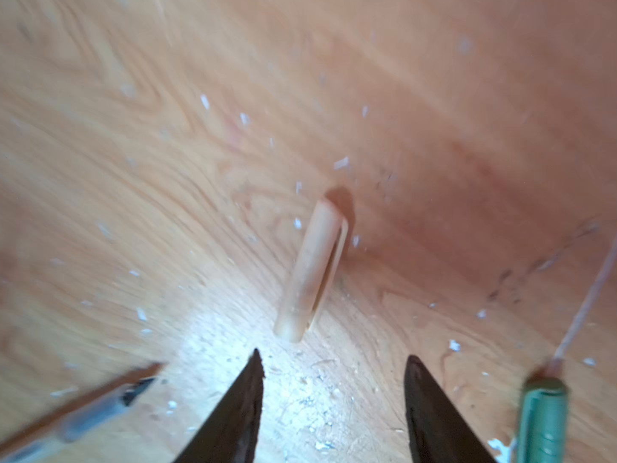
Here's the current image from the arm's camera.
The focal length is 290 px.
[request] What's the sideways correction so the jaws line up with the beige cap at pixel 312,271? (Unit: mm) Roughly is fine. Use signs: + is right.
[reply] -8
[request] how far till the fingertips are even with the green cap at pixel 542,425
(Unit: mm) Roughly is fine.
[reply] 9
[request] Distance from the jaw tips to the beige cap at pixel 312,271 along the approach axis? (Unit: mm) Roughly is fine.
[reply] 43
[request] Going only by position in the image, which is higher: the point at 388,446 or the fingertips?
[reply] the fingertips
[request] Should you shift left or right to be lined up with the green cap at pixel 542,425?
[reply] right
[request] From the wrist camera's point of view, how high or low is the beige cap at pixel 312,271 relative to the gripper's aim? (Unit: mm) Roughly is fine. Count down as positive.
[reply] -5
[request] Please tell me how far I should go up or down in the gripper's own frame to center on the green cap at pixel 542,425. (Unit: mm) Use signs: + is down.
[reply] 48
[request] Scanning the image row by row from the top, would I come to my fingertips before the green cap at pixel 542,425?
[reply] yes
